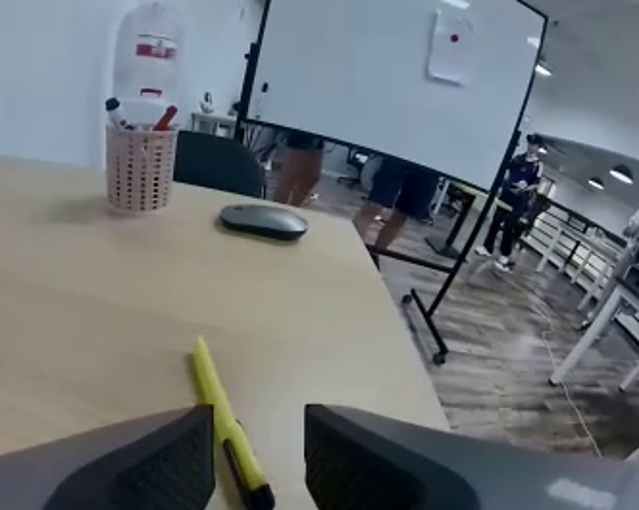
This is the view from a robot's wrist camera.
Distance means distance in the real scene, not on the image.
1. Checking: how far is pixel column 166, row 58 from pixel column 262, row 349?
about 147.2 cm
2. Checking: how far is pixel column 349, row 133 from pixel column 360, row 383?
about 114.5 cm
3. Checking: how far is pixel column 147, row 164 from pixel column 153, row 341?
about 20.4 cm
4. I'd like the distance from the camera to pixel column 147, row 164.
about 26.4 cm
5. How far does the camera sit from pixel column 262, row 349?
about 18.1 cm
